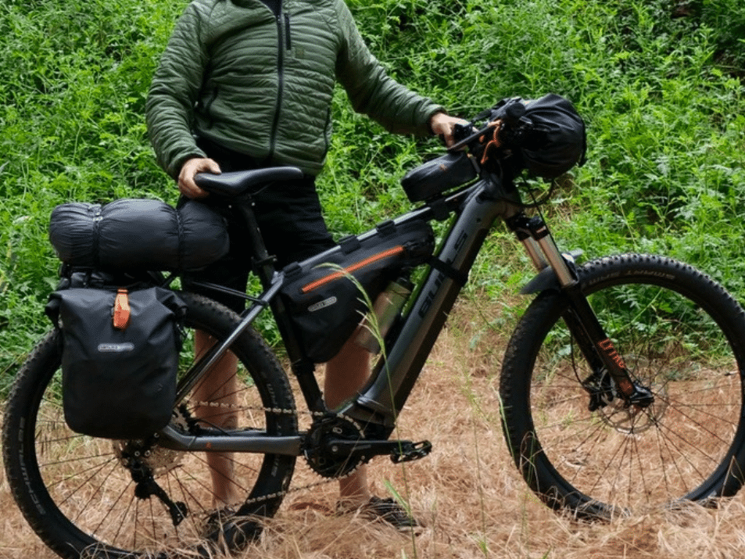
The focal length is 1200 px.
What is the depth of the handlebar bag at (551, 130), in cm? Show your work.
Opposite edges: (550, 93), (550, 179)
True span ~ 24.6 cm
Span in the image = 179 - 93 = 86 px
Depth = focal length * true span / span in the image = 1200 * 24.6 / 86 = 343.3 cm
